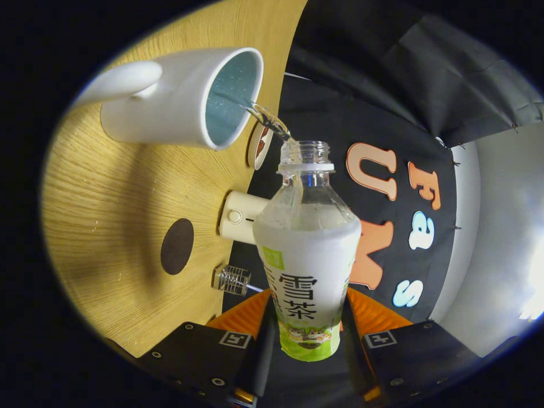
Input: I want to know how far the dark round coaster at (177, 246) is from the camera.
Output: about 248 mm
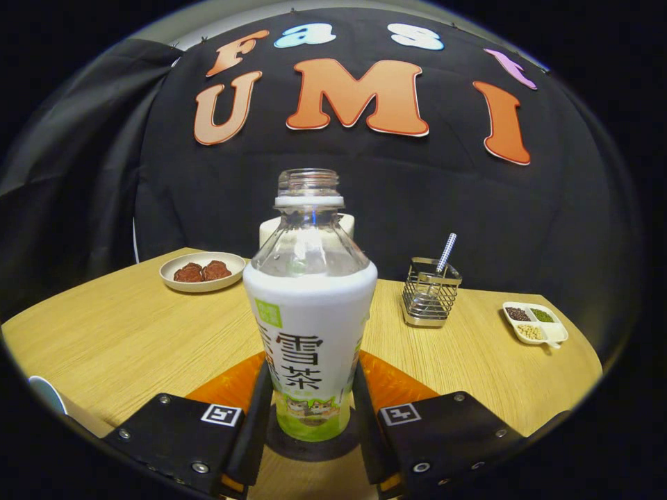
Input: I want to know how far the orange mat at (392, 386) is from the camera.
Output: about 92 mm
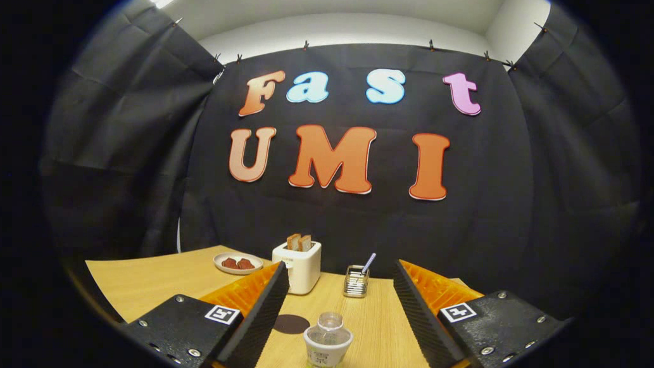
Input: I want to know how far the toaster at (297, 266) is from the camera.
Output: about 510 mm
